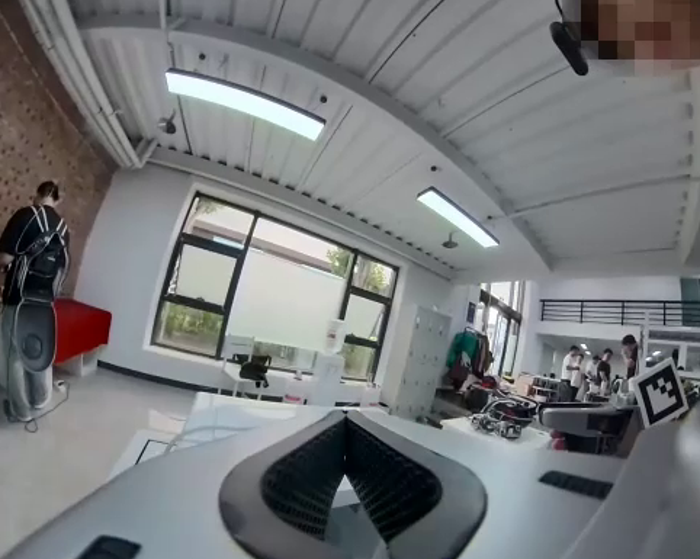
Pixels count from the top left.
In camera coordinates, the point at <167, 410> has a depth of 159.4 centimetres.
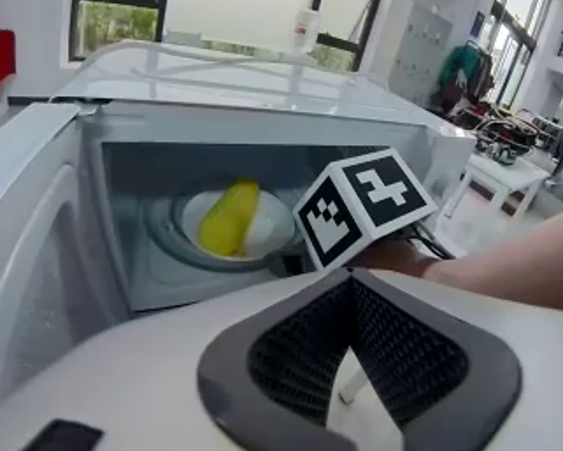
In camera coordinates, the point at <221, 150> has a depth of 46.4 centimetres.
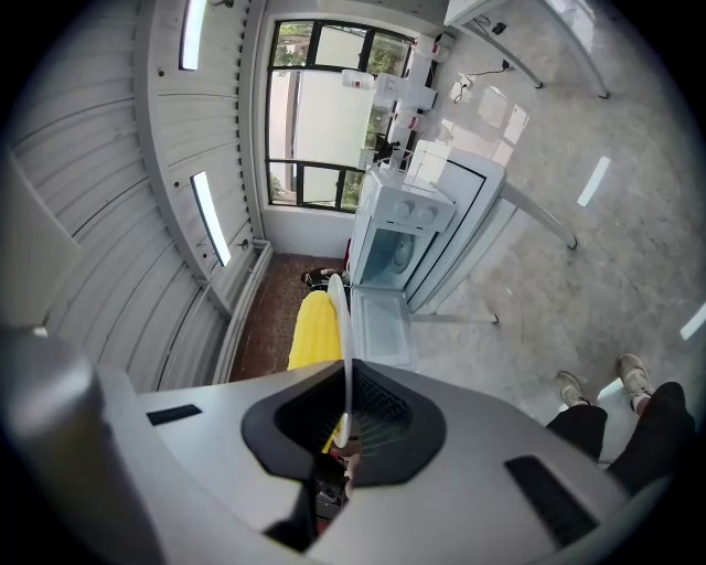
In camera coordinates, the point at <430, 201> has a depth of 41.1 centimetres.
